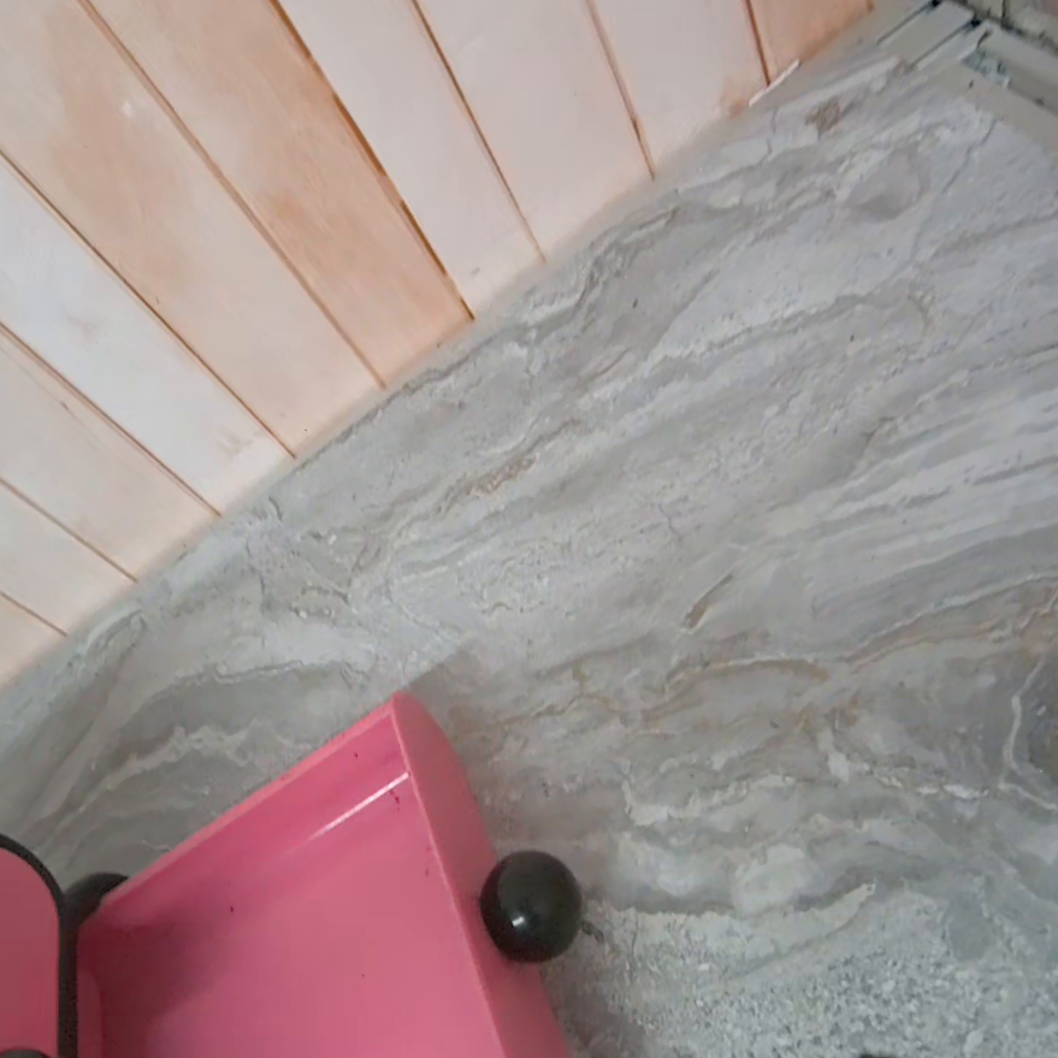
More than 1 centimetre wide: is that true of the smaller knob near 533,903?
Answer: Yes
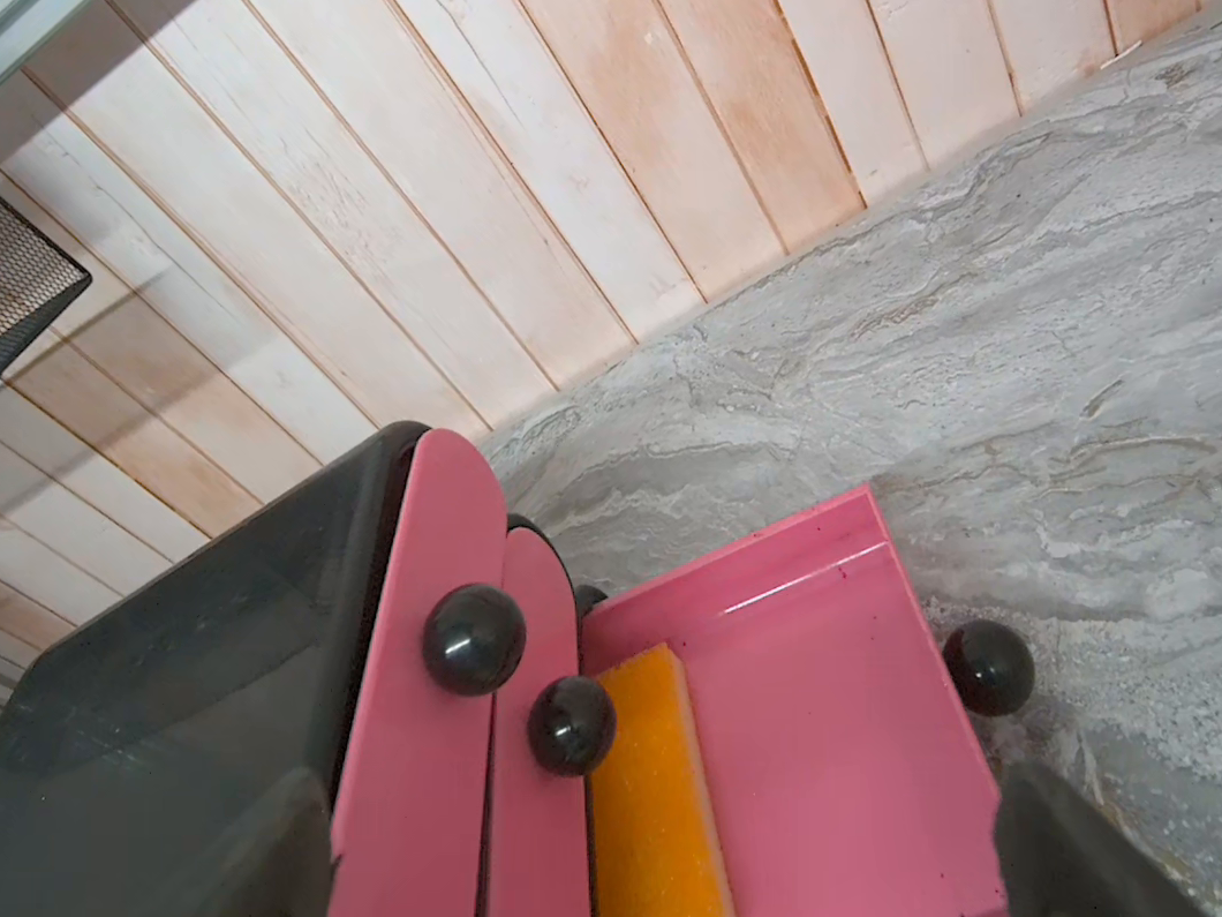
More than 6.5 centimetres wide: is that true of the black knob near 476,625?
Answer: No
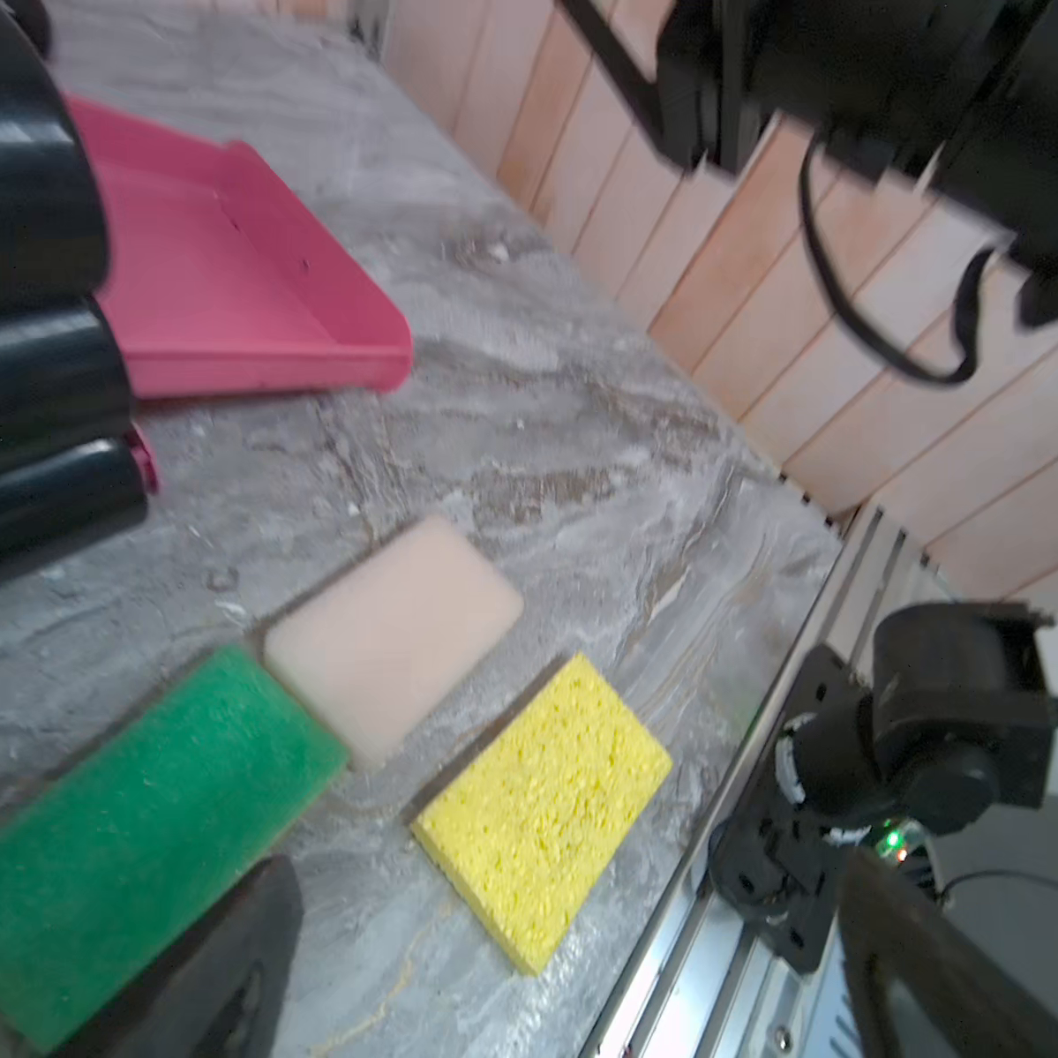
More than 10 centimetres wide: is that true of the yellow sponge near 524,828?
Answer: No
